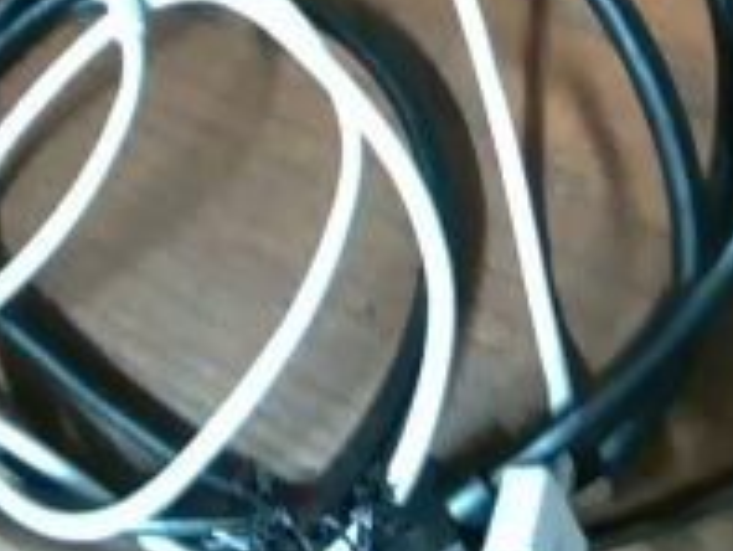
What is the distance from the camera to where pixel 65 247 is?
0.191 metres

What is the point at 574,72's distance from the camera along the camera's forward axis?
175 millimetres

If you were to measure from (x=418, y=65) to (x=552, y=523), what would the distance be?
72 mm

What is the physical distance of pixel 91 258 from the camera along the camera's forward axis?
18.9 centimetres

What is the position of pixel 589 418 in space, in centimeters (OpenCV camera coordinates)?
(2.7, 1.7, 14.9)

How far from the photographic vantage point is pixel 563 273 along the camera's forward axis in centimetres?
17.1

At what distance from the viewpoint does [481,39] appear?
17.4 cm

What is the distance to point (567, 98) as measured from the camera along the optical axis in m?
0.175

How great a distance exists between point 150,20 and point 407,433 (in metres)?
0.080

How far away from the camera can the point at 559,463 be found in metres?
0.151

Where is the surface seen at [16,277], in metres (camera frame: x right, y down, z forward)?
(-0.052, 0.000, 0.178)

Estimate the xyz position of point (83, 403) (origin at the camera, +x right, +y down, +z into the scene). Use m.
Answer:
(-0.042, 0.019, 0.181)

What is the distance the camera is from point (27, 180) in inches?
7.65

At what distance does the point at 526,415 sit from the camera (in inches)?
6.65

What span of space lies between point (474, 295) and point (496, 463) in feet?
0.096
